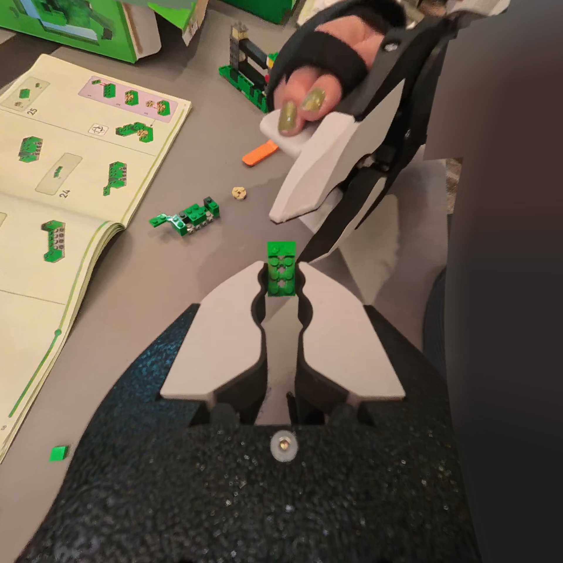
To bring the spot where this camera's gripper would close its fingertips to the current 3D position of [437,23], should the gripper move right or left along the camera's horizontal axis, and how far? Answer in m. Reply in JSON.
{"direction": "right", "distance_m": 0.074}

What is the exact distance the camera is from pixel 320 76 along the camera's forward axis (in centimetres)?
11.7

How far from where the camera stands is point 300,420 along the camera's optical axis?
0.671 feet

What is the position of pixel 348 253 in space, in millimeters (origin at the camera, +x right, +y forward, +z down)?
(79, 281, -33)

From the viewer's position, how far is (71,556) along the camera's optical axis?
0.037 meters

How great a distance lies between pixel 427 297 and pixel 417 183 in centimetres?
18.4

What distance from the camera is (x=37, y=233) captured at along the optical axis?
0.191 metres

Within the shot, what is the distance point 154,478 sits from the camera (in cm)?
4.5

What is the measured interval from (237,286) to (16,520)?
212 mm

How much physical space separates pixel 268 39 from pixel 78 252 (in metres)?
0.471

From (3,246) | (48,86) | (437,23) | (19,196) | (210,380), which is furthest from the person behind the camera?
(48,86)

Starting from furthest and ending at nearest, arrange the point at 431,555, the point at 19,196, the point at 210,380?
the point at 19,196 → the point at 210,380 → the point at 431,555

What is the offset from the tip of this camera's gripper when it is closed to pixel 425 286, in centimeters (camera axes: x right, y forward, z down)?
(17.5, 14.4, 1.5)

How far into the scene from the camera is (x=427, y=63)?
12.2cm

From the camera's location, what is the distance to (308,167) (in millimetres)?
108

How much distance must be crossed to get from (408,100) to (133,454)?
0.191 meters

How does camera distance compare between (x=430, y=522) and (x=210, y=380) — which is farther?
(x=210, y=380)

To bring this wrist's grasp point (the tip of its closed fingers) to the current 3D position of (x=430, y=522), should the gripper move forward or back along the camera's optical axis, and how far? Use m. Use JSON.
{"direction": "back", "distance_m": 0.104}

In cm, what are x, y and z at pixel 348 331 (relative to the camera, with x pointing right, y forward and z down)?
(2.3, 8.3, 1.7)

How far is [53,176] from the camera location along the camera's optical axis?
0.233 m

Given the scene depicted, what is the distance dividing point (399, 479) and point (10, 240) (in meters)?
0.284

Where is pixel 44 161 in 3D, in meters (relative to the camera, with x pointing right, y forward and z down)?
(-0.237, 0.237, -0.121)

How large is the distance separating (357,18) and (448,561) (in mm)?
219

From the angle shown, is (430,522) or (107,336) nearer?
(430,522)

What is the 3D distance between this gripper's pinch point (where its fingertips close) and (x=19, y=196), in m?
0.261

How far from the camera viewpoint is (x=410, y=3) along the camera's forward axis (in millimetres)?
549

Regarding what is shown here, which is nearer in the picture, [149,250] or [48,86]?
[149,250]
